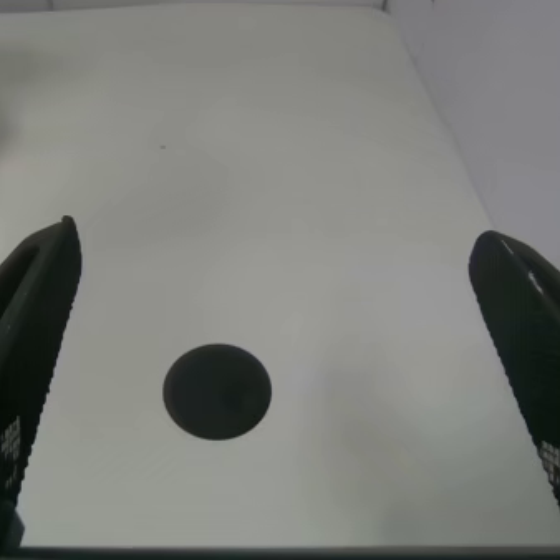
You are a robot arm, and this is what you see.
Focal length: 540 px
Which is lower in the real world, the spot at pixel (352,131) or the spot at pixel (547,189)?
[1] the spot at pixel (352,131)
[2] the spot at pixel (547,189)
1

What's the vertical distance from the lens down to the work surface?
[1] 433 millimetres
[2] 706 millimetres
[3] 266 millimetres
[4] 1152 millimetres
3

